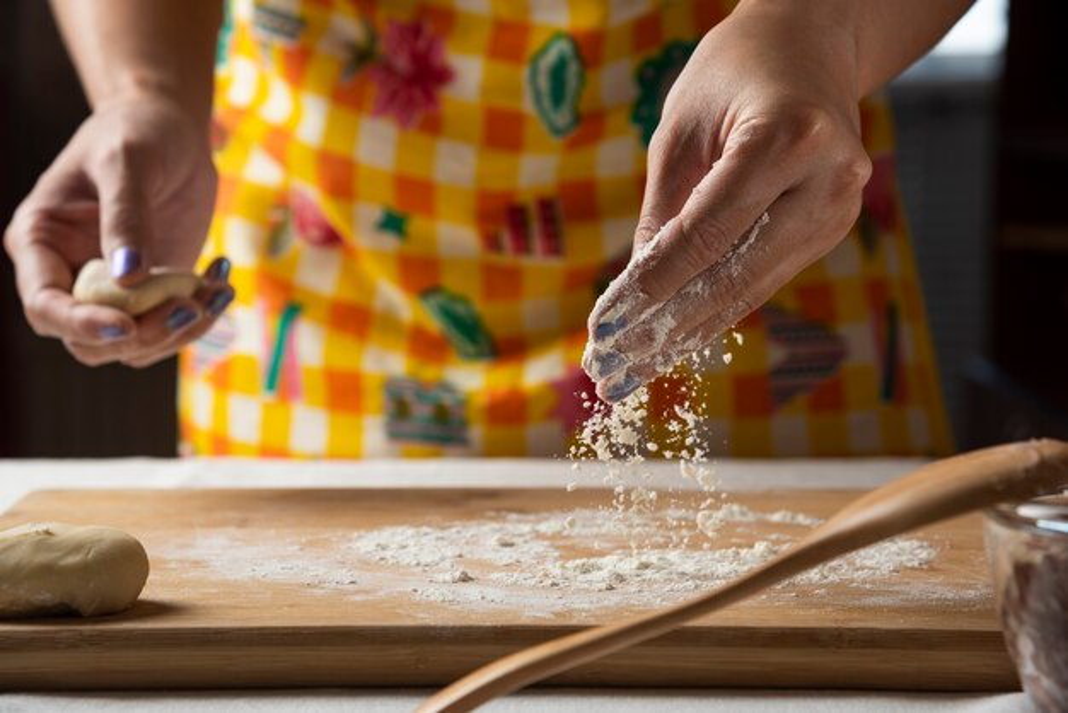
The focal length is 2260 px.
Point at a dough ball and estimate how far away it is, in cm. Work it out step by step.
Location: (132, 295)
Opposite edges: (74, 287), (198, 287)
Span in the image = 198 - 74 = 124 px
Actual span ~ 5.5 cm
Distance from the camera = focal length * actual span / span in the image = 2260 * 5.5 / 124 = 100.2 cm
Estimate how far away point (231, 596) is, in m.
0.817
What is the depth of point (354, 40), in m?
1.129
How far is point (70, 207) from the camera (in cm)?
105.5
